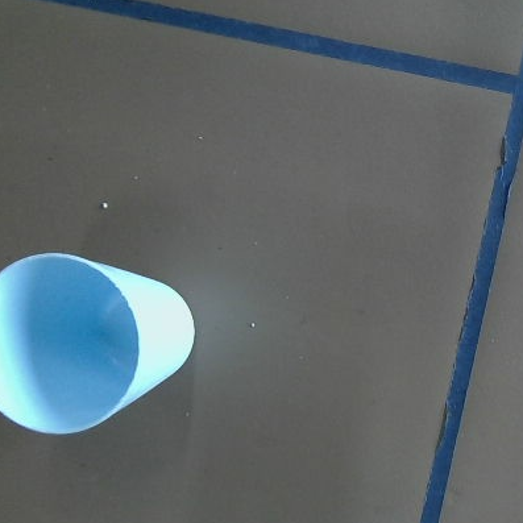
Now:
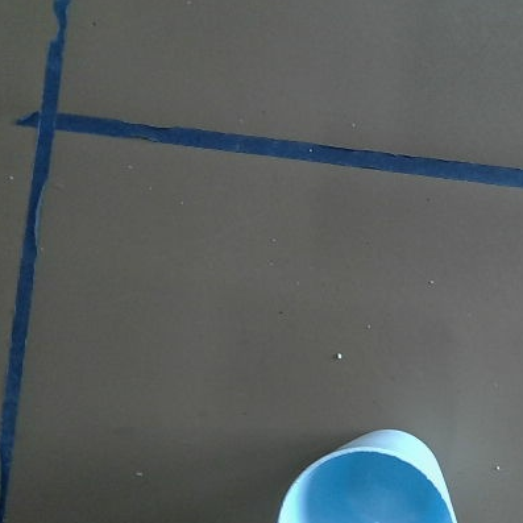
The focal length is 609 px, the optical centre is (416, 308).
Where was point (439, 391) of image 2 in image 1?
[200, 246]
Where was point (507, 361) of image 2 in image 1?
[268, 220]
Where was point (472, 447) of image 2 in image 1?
[229, 302]
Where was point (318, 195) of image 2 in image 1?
[94, 43]
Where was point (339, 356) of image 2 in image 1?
[105, 205]
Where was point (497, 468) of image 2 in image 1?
[252, 324]
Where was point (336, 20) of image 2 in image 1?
out of view
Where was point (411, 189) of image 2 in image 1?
[185, 43]
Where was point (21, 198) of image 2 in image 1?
out of view
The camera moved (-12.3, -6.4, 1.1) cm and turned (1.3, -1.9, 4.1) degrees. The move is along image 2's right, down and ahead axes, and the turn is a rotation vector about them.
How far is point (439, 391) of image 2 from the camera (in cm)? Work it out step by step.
In image 1: (200, 246)
Lens distortion: small
Corrected for the turn = (200, 246) rotated by (-1.3, 1.9, -4.1) degrees = (220, 275)
Disparity in x = 220 - 439 = -219 px
Pixels from centre = 220 - 416 = -196 px
Depth = (focal length * move right - pixels from centre * move ahead) / disparity = (609 * (-12.3) - (-196) * 1.1) / (-219) = (-7490.7 - (-215.6)) / (-219) = -7275.1 / (-219) = 33.2 cm
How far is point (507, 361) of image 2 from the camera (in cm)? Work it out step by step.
In image 1: (268, 220)
Lens distortion: small
Corrected for the turn = (268, 220) rotated by (-1.3, 1.9, -4.1) degrees = (284, 245)
Disparity in x = 284 - 507 = -223 px
Pixels from centre = 284 - 416 = -132 px
Depth = (focal length * move right - pixels from centre * move ahead) / disparity = (609 * (-12.3) - (-132) * 1.1) / (-223) = (-7490.7 - (-145.2)) / (-223) = -7345.5 / (-223) = 32.9 cm
